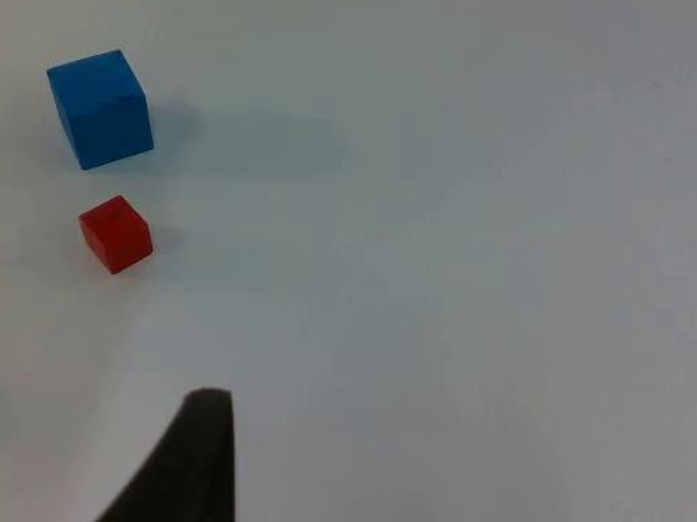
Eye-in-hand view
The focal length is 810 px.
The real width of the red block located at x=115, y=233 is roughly 0.036 m.
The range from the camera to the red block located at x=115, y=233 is 0.460 m.
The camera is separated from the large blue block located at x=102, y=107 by 0.495 m.
